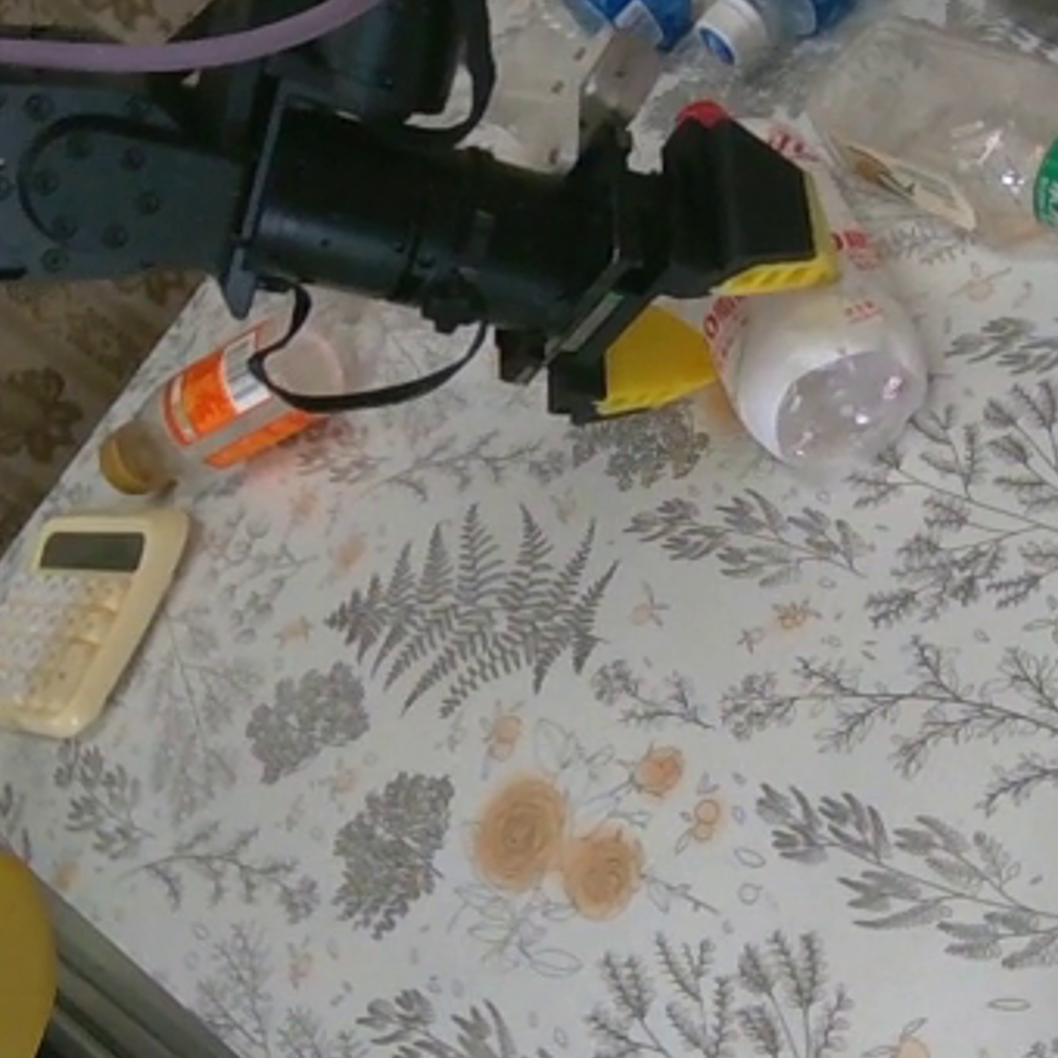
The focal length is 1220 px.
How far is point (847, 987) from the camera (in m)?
0.340
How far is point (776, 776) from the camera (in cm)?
39.1
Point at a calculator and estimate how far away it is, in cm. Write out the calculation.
Position in the image: (57, 645)
Opposite edges: (9, 727), (132, 514)
Apparent size = √((132 - 9)² + (727 - 514)²) = 246 px
Real size ≈ 12.3 cm
Depth = focal length · real size / apparent size = 1220 · 12.3 / 246 = 61.0 cm
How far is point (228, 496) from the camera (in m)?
0.665
